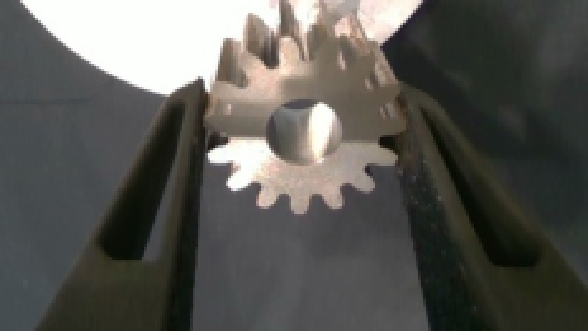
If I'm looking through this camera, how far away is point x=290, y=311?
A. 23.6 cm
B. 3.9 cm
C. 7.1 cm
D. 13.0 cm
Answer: A. 23.6 cm
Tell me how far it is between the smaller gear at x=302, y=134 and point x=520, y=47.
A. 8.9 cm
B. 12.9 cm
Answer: A. 8.9 cm
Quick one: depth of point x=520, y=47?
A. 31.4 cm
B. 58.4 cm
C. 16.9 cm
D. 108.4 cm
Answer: C. 16.9 cm
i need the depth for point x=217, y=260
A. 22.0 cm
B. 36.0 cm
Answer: A. 22.0 cm
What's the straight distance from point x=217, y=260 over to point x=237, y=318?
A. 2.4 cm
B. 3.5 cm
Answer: B. 3.5 cm
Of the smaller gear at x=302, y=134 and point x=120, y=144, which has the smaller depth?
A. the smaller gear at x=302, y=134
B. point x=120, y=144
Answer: A. the smaller gear at x=302, y=134
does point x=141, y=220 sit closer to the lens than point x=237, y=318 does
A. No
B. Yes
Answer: B. Yes
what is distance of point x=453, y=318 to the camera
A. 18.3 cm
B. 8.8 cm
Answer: B. 8.8 cm
